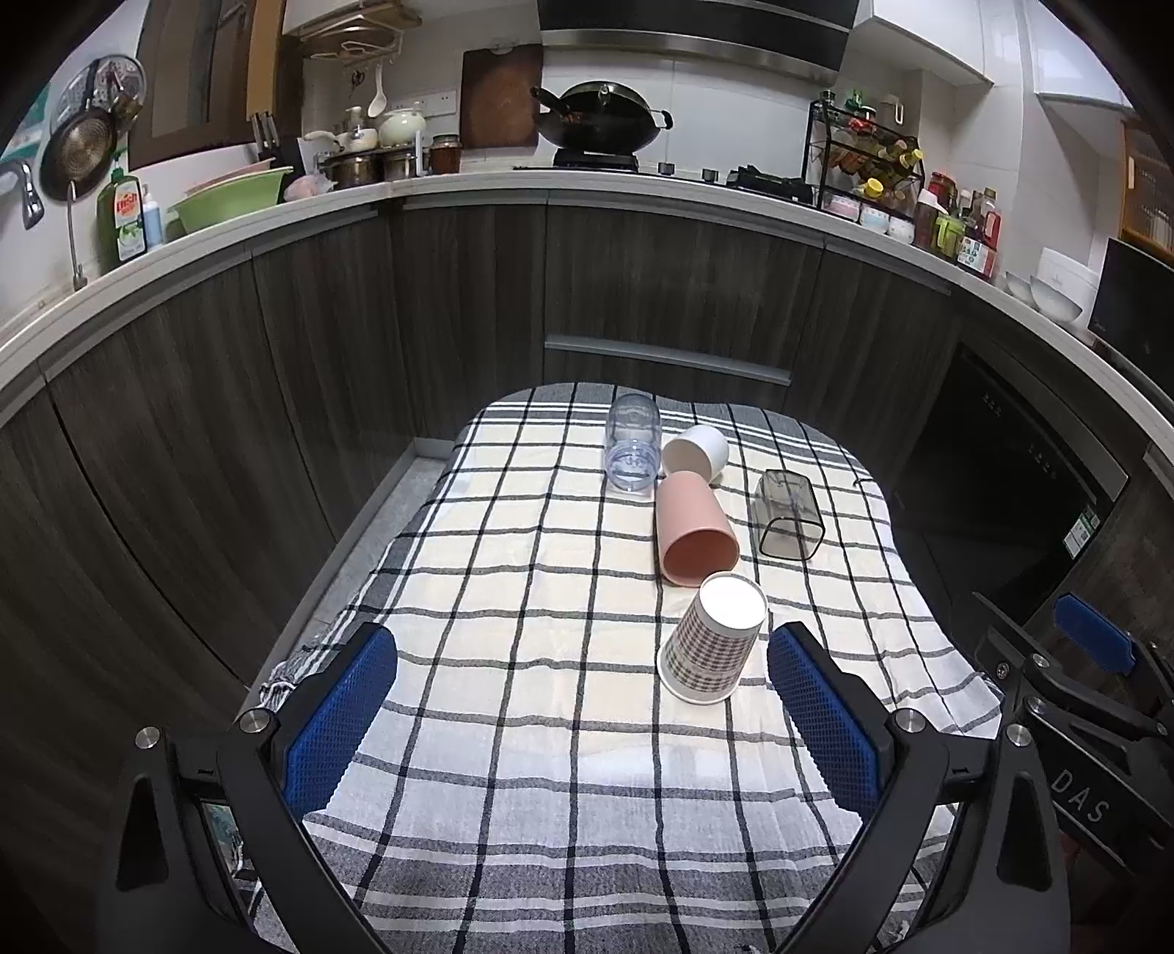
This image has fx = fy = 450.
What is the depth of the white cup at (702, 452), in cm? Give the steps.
Real size: about 8.0 cm
Opposite edges: (664, 445), (729, 458)
Size in pixels = sqrt((729 - 664)^2 + (458 - 445)^2) = 66 px
Distance from the camera = focal length * real size / size in pixels = 450 * 8.0 / 66 = 54.5 cm
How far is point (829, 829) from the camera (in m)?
0.226
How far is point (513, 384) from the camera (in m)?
1.109
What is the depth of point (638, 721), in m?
0.316
